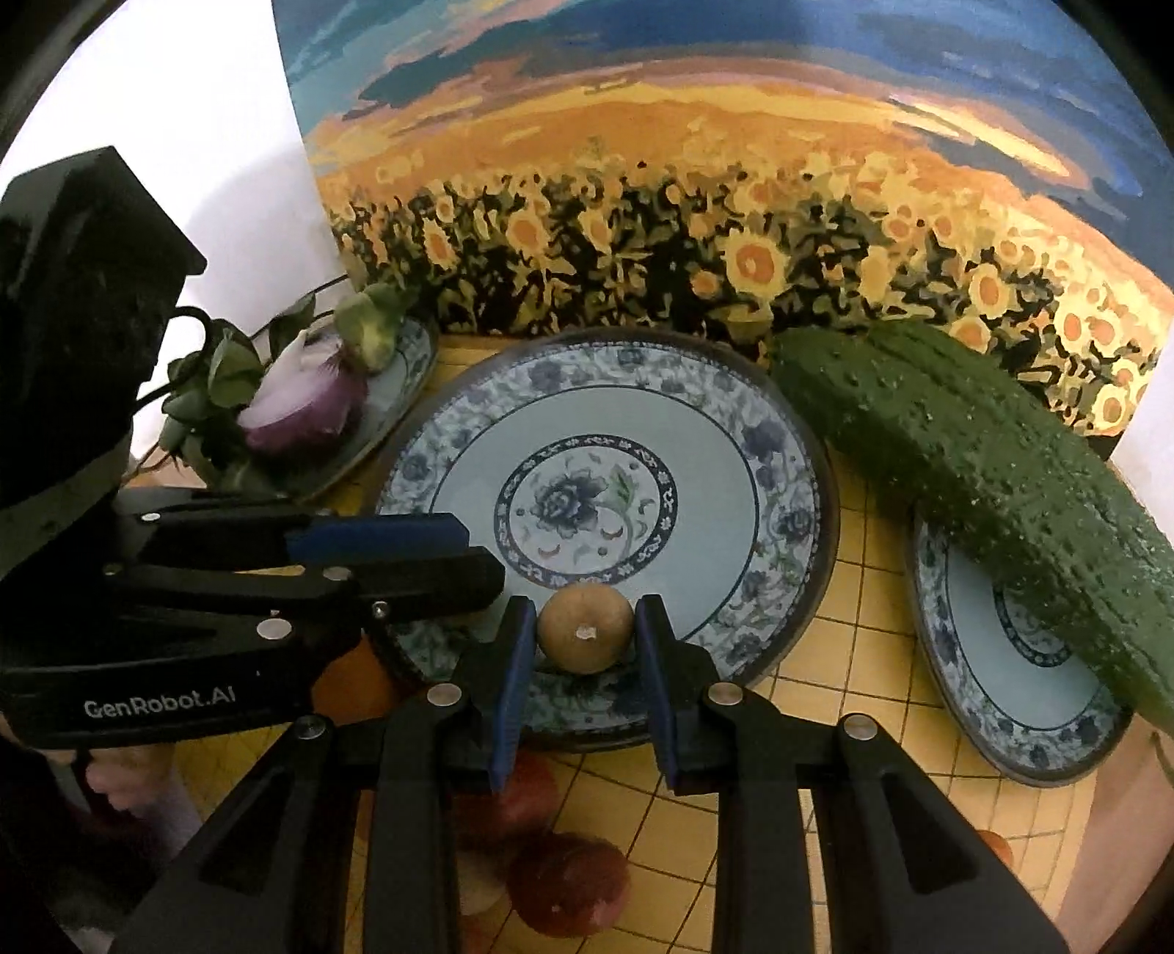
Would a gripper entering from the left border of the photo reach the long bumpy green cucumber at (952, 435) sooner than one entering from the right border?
no
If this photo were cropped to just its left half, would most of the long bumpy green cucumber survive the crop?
no
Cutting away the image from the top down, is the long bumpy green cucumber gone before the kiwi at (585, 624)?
yes
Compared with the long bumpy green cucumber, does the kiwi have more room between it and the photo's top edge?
yes
